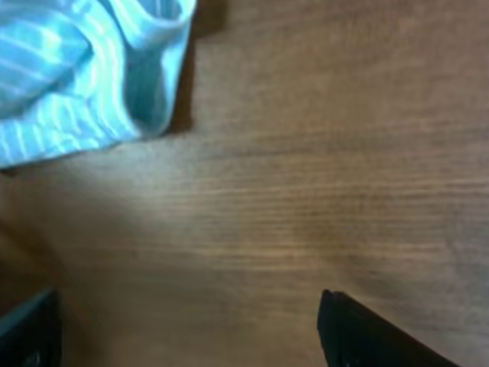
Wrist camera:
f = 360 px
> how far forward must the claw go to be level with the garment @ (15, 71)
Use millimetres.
That'd be 103 millimetres.
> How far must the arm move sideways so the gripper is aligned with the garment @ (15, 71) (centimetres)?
Looks like 8.8 centimetres left.
